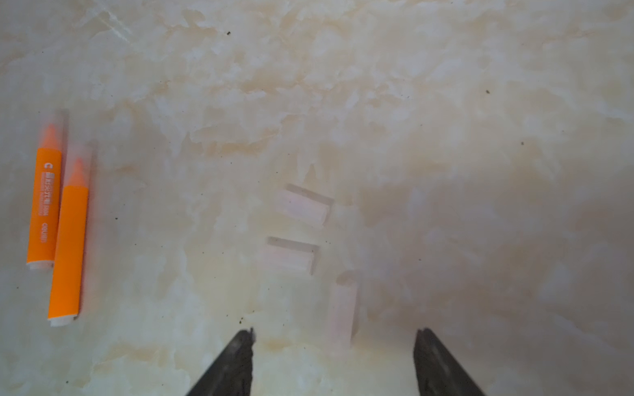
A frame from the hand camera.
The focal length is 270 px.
- camera proximity the spot at (x=36, y=266) vs the pen cap at (x=341, y=307): the pen cap at (x=341, y=307)
- camera proximity the spot at (x=470, y=202) vs the spot at (x=261, y=221): the spot at (x=470, y=202)
- camera proximity the spot at (x=79, y=193) vs the spot at (x=444, y=395): the spot at (x=444, y=395)
- camera proximity the spot at (x=313, y=98) vs the spot at (x=125, y=55): the spot at (x=313, y=98)
- Euclidean distance the spot at (x=36, y=266) to the pen cap at (x=341, y=307): 0.236m
